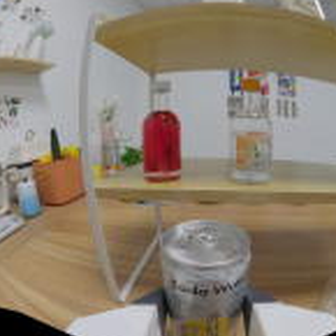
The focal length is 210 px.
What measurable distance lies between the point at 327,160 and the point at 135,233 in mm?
2121

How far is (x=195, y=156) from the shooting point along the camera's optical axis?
2.014 m

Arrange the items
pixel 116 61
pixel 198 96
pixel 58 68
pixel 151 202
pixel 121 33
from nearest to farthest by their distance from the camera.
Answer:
pixel 121 33
pixel 151 202
pixel 58 68
pixel 116 61
pixel 198 96

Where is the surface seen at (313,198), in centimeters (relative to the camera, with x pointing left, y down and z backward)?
(-12.0, 2.3, -13.6)

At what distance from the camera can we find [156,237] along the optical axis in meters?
0.386

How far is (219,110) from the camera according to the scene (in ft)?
6.156

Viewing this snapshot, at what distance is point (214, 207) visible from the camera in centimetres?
54.1

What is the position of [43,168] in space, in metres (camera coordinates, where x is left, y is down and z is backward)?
(0.425, -0.012, -0.585)

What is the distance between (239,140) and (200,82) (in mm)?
1920

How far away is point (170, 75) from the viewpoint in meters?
1.942

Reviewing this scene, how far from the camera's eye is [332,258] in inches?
9.42

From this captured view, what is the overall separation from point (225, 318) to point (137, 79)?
7.376 feet

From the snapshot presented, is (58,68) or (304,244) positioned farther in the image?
(58,68)

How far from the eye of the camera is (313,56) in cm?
18.0

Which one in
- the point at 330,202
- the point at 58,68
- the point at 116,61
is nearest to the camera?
the point at 330,202

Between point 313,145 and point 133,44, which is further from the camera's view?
point 313,145

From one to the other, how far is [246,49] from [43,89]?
106.1cm

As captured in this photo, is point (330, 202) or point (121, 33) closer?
point (330, 202)

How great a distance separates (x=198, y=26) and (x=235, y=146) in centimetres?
13.0

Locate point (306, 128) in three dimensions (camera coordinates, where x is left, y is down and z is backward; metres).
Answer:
(-1.361, -0.438, -1.656)

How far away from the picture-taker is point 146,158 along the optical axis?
0.195 m

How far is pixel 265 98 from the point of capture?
1.728 metres

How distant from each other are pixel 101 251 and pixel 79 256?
176 millimetres
